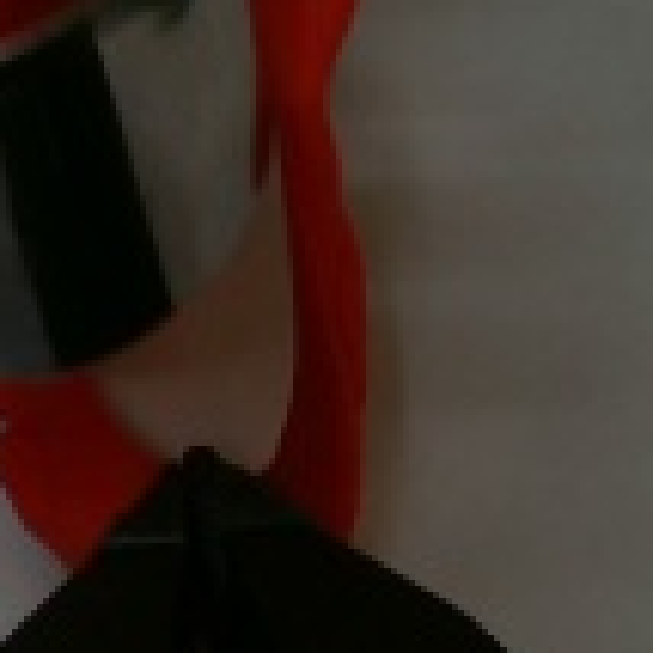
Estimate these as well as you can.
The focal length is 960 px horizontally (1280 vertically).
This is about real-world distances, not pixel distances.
the spot at (375, 234) / the spot at (479, 582) distance: 1.9 inches.
more distant: the spot at (460, 137) or the spot at (479, 582): The spot at (460, 137).
the spot at (460, 637) camera depth: 3.6 inches.
measured distance the spot at (558, 527) to the spot at (625, 363): 1.1 inches.
the spot at (375, 234) z-depth: 6.8 inches.
